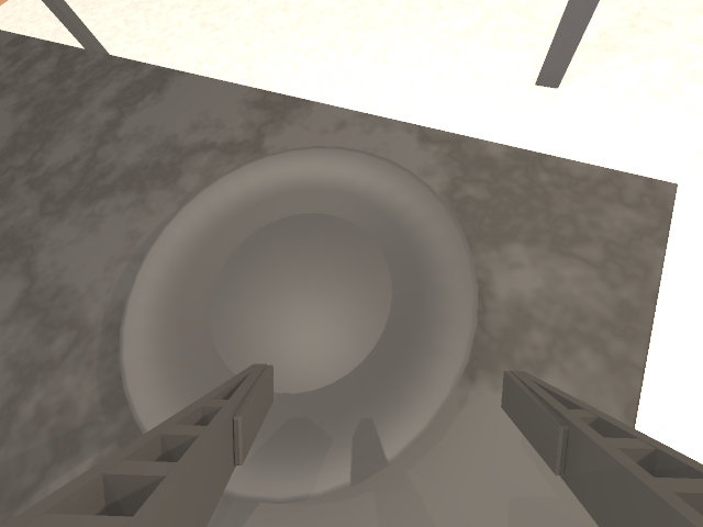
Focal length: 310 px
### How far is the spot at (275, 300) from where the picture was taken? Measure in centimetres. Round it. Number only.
19

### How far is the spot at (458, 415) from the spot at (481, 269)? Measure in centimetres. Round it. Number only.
8

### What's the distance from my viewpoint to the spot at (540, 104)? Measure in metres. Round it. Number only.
1.27

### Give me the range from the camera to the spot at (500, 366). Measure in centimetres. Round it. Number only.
16

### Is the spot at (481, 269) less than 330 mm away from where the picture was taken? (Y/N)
Y

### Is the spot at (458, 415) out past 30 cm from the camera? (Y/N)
N

